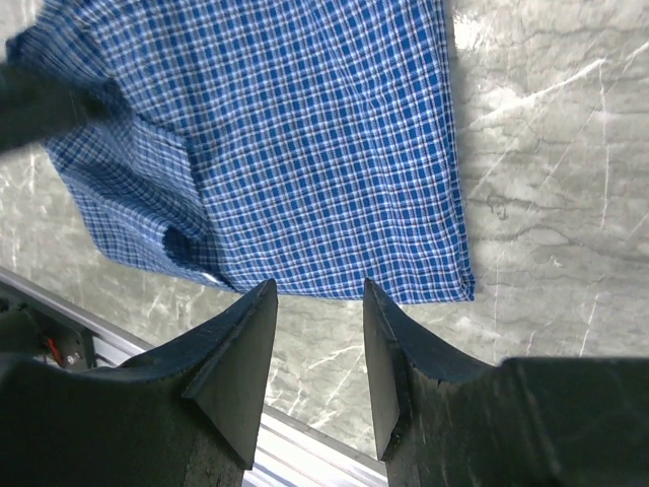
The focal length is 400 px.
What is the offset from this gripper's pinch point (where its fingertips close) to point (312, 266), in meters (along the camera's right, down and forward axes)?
(-0.006, -0.005, 0.070)

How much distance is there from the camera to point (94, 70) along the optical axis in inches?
8.62

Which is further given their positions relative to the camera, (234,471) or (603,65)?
(603,65)

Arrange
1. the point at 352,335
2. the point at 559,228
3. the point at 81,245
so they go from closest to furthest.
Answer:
the point at 559,228 < the point at 352,335 < the point at 81,245

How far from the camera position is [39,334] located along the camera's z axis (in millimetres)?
448

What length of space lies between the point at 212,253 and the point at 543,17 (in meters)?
0.195

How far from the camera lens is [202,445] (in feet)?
0.229

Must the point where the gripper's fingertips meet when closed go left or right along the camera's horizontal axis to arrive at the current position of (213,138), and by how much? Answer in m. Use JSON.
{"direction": "left", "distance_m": 0.055}

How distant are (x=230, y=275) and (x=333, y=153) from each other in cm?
9.3

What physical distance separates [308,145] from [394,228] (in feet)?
0.202

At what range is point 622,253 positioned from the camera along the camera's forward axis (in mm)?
173

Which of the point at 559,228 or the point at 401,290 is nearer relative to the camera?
the point at 559,228

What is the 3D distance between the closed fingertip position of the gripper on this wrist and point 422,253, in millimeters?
75

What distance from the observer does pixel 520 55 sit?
0.169m

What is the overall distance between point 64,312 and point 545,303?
0.474 metres

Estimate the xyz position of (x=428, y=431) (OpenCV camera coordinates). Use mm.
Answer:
(13, 27, 55)

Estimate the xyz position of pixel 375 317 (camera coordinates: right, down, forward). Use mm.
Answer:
(12, 20, 108)

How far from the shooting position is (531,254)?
0.191 metres

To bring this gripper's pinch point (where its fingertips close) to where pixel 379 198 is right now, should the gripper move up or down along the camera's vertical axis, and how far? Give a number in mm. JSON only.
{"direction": "up", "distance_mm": 41}

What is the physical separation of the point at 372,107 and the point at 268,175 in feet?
0.202

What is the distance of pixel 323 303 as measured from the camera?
0.857 ft

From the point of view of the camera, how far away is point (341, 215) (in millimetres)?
209

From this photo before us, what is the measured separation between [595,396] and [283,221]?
0.615ft

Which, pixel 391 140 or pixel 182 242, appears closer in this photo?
pixel 391 140

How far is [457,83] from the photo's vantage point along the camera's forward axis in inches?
7.24

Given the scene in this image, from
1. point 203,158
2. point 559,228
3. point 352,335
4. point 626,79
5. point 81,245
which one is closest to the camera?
point 626,79

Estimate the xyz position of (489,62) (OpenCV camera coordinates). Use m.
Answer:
(0.069, -0.079, 0.175)
